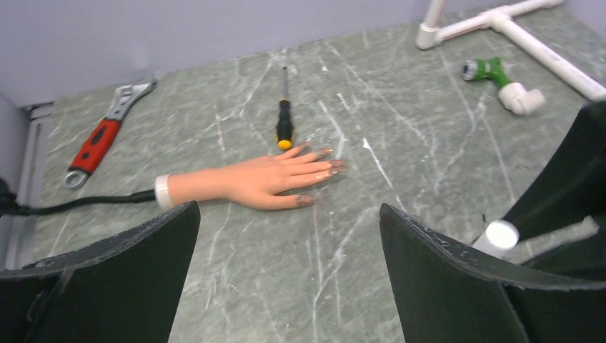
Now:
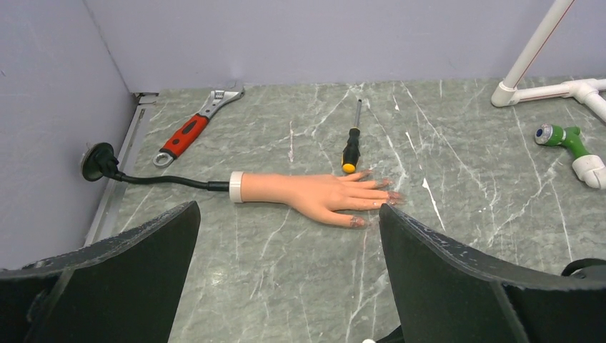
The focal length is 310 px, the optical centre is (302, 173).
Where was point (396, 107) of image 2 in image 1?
[323, 68]
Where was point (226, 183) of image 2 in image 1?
[152, 191]
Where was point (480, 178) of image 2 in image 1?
[418, 126]
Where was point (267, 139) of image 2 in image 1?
[192, 131]
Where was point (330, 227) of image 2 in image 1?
[277, 212]
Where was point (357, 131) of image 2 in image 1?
[287, 102]
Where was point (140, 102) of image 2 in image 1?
[33, 117]
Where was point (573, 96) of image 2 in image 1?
[490, 26]
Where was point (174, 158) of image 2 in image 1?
[88, 174]
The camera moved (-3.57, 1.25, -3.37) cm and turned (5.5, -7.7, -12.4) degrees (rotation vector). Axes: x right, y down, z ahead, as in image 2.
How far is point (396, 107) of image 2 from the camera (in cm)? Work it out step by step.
Match in image 1: (323, 68)
Lens distortion: small
Corrected for the turn = (323, 68) rotated by (-5.5, 7.7, 12.4) degrees = (383, 109)
Shift in x = 383 - 396 = -13 px
Pixels from centre = 383 - 302 = 81 px
Depth = (focal length * move right - pixels from centre * move ahead) / shift = (310 * (-3.57) - 81 * (-3.37)) / (-13) = (-1106.7 - (-272.97)) / (-13) = -833.73 / (-13) = 64.1 cm
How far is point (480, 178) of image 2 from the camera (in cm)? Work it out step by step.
Match in image 1: (418, 126)
Lens distortion: small
Corrected for the turn = (418, 126) rotated by (-5.5, 7.7, 12.4) degrees = (472, 186)
Shift in x = 472 - 480 = -8 px, too small to triangulate
Estimated depth ~ 53.0 cm
